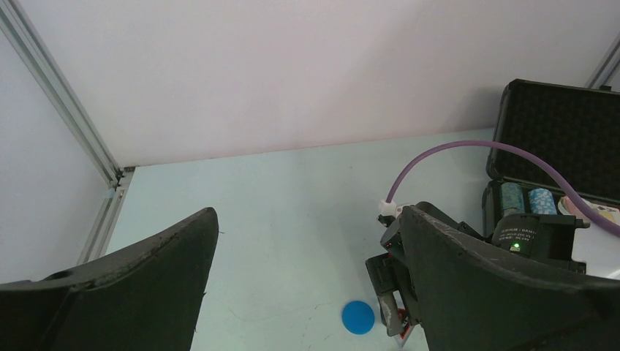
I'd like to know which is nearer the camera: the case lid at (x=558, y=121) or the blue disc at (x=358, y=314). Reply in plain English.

Comparing how far the case lid at (x=558, y=121) and the blue disc at (x=358, y=314) are from the camera, the nearer is the blue disc.

